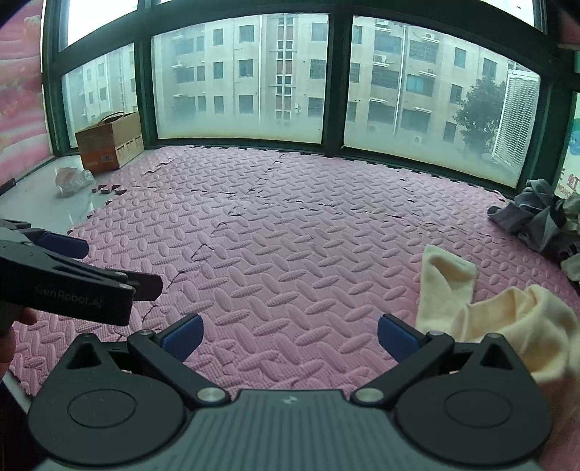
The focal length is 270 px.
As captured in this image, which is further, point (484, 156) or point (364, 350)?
point (484, 156)

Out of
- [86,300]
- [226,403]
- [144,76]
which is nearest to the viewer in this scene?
[226,403]

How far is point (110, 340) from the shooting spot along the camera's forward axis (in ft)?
0.667

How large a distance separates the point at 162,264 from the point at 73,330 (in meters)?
0.137

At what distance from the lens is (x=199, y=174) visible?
0.537 m

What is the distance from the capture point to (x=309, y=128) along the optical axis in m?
0.689

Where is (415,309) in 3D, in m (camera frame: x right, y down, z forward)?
(0.133, 0.061, 0.257)

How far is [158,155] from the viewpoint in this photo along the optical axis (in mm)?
673

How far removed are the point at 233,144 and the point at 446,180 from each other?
23.55 inches

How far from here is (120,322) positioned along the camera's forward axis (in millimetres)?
107

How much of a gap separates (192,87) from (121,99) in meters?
0.324

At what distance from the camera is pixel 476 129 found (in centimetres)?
55.2

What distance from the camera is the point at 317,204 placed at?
44.0 cm

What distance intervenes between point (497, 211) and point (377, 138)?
1.227 ft

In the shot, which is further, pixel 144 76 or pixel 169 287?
pixel 144 76

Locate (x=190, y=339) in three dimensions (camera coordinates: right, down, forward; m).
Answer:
(-0.046, 0.041, 0.114)

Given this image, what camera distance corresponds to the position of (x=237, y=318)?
24.3 centimetres
